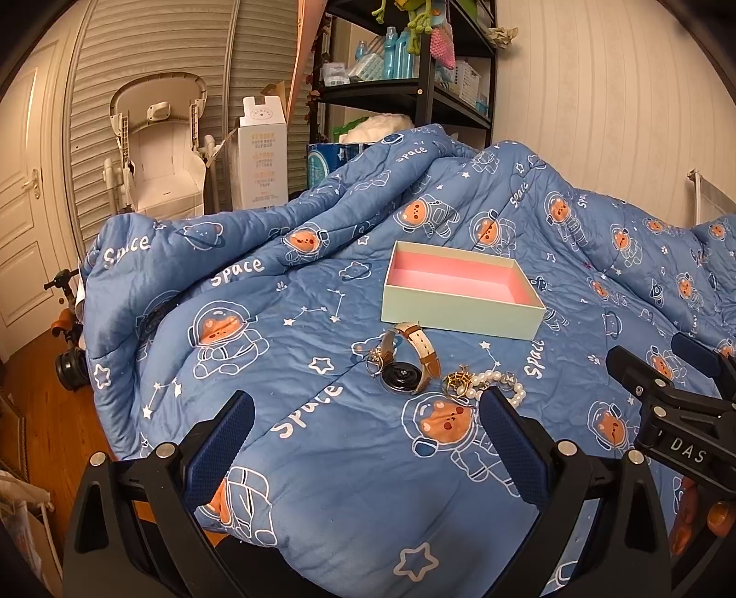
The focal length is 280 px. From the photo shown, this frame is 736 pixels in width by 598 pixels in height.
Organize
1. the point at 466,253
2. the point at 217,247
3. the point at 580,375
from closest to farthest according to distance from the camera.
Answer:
the point at 580,375 → the point at 217,247 → the point at 466,253

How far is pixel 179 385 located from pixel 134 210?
3.423 ft

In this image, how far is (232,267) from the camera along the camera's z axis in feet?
1.105

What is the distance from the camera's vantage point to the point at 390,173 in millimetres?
474

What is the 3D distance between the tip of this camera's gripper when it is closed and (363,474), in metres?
0.086

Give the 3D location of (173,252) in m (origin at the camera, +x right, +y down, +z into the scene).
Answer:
(-0.222, -0.066, 0.263)

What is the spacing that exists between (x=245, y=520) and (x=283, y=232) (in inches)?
15.18

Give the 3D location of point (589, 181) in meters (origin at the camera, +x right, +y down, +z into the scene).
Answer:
(1.087, -0.627, 0.947)

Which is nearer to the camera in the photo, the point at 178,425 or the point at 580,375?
the point at 178,425

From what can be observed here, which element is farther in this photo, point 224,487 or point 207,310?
point 207,310

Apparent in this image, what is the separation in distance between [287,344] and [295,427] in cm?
9.9

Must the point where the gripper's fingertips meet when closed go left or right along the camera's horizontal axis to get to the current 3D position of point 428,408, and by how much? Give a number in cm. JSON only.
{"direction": "right", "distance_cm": 5.2}

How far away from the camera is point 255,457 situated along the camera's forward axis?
16.8 cm

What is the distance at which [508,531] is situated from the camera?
0.415ft

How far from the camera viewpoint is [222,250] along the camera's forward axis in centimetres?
32.5

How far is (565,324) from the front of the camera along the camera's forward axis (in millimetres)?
345

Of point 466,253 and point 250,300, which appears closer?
point 250,300

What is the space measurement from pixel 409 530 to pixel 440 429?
0.295ft

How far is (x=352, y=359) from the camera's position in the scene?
27.3cm

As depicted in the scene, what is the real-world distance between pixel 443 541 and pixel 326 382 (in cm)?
16.3

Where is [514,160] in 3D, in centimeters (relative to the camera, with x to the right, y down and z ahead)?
(30.2, -30.8, 46.4)

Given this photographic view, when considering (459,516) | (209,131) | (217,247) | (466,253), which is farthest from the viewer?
(209,131)

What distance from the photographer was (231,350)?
25.0 centimetres

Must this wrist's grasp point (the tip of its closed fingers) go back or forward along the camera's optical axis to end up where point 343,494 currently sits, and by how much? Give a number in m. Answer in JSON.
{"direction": "forward", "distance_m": 0.023}

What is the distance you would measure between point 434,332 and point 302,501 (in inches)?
9.20

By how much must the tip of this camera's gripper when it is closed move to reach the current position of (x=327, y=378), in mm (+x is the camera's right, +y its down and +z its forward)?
(-35, 27, 116)

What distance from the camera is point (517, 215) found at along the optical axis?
47.9cm
